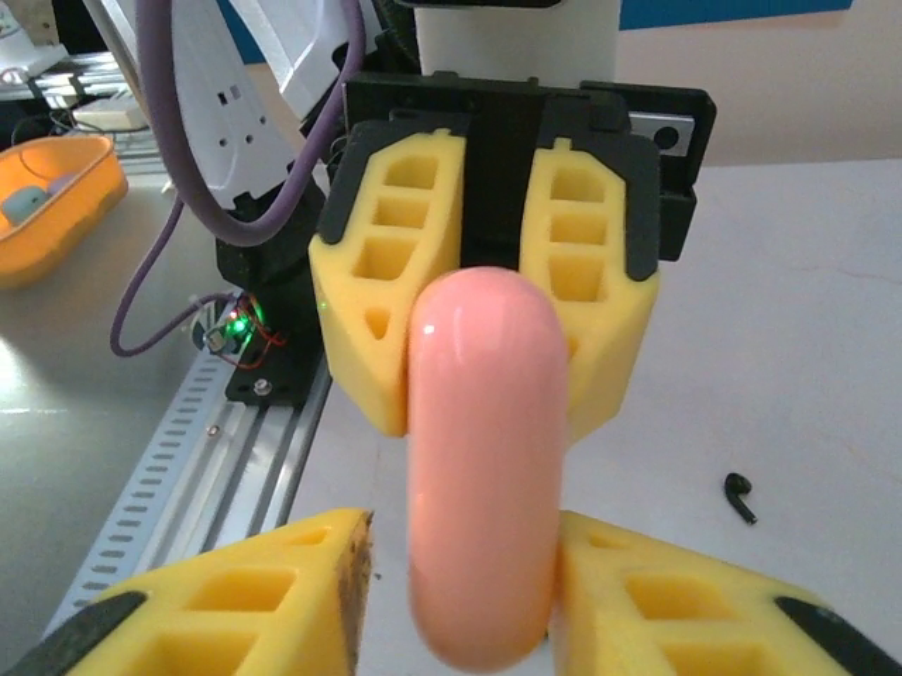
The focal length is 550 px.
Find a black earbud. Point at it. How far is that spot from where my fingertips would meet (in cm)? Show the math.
Where the fingertips would meet: pixel (456, 536), depth ~ 9.4 cm
Black earbud: pixel (737, 486), depth ~ 34.7 cm
Ahead = object depth - fingertip depth = 34.7 - 9.4 = 25.3 cm
Right of the fingertips ~ 18.3 cm
Down from the fingertips ~ 6.1 cm
Total distance = sqrt(ahead**2 + right**2 + down**2) = sqrt(25.3**2 + 18.3**2 + 6.1**2) = 31.8 cm
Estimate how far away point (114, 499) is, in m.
0.406
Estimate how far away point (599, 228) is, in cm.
10.8
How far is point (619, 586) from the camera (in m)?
0.066
